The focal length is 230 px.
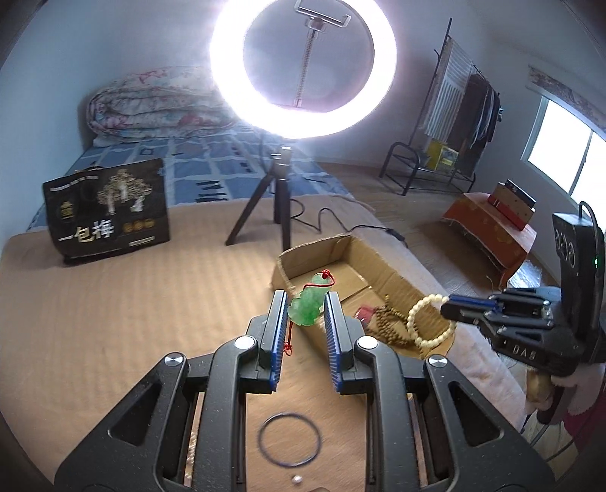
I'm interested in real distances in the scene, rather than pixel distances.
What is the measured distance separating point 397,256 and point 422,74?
2.180m

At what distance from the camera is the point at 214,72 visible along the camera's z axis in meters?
0.216

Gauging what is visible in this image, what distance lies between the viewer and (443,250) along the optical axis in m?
1.252

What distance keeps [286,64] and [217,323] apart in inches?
14.15

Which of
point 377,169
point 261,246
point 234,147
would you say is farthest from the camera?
point 377,169

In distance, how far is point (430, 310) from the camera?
32.0cm

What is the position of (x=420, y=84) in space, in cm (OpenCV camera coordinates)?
(112.7, -150.4, 168.9)

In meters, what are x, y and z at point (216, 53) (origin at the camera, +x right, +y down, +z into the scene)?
(-0.105, -0.222, 0.197)

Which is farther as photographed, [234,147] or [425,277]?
[234,147]

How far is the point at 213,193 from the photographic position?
1.835ft

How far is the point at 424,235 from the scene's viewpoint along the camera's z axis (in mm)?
1342

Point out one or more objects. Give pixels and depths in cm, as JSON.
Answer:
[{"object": "pendant", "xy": [308, 303], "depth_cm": 12.2}]

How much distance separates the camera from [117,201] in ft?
0.926

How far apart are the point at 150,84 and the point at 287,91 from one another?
0.802m

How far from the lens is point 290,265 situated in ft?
1.183

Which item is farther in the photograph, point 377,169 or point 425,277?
point 377,169

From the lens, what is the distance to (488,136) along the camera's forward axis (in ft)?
5.407

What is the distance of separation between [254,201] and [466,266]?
53.70 inches
